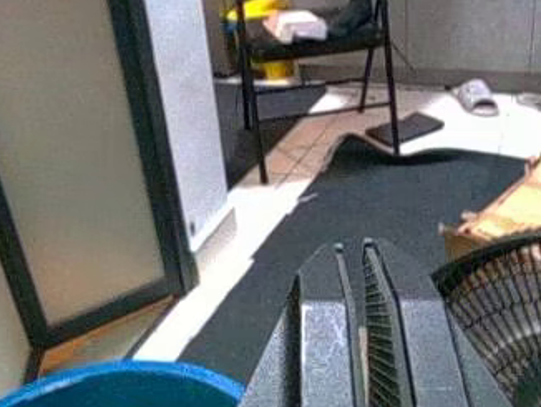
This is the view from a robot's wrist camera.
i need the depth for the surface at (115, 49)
1241 mm, roughly.

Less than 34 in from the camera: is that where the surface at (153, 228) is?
no

